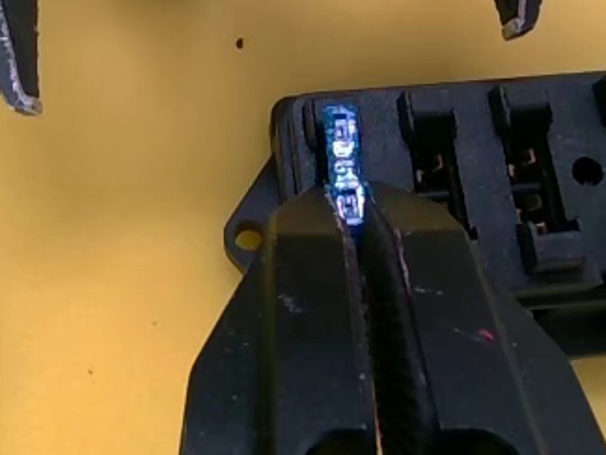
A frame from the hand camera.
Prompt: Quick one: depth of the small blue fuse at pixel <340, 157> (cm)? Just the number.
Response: 11

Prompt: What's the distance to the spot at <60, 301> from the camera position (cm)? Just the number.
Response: 13

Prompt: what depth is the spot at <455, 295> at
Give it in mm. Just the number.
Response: 71

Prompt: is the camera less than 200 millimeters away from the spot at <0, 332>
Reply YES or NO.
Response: YES.

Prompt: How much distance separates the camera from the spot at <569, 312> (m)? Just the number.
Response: 0.13

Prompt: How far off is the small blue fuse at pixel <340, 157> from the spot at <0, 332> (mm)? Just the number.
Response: 68

